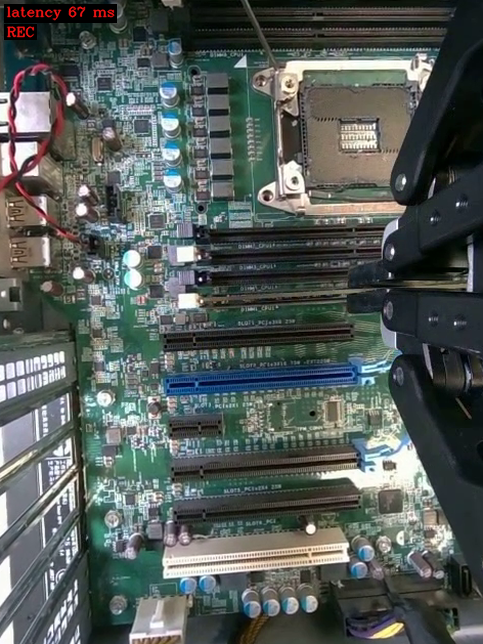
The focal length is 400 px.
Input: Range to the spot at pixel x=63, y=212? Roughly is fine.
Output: 19 centimetres
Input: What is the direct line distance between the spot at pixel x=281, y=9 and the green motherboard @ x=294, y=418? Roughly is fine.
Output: 20 centimetres
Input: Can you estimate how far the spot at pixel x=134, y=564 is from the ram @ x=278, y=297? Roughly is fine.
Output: 15 centimetres
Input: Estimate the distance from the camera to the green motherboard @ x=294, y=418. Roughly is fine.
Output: 20 centimetres
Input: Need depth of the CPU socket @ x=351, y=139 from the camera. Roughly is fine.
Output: 20 centimetres
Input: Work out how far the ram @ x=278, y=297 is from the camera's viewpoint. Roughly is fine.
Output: 20 centimetres
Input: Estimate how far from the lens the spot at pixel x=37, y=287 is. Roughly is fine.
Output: 19 centimetres
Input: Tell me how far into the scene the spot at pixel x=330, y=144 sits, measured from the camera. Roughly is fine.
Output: 20 centimetres
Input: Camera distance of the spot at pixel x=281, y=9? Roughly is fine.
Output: 20 centimetres
